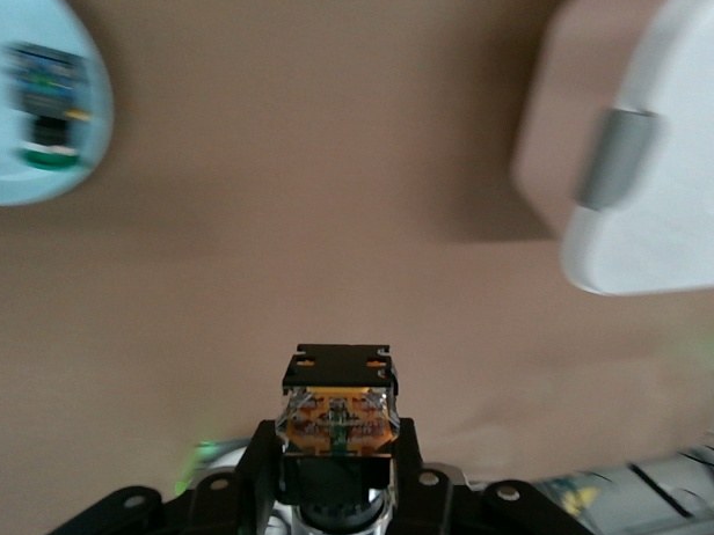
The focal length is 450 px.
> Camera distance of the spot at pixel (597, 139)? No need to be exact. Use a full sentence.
The spot at pixel (597, 139) sits 11 inches from the camera.
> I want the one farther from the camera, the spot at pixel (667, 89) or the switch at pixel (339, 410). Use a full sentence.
Between the spot at pixel (667, 89) and the switch at pixel (339, 410), the greater distance from the camera belongs to the spot at pixel (667, 89).
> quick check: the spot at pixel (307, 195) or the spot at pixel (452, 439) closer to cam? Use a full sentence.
Of the spot at pixel (452, 439) and the spot at pixel (307, 195), the one nearer the lens is the spot at pixel (307, 195).
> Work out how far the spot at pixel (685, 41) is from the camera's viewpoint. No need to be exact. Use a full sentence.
The estimated depth of the spot at pixel (685, 41) from the camera is 10 inches.
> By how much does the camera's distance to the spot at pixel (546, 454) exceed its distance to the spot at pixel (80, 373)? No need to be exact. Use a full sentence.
Depth-wise, the spot at pixel (546, 454) exceeds the spot at pixel (80, 373) by 14 inches.
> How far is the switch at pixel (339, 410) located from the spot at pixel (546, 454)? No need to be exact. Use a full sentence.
The distance of the switch at pixel (339, 410) from the spot at pixel (546, 454) is about 33 inches.
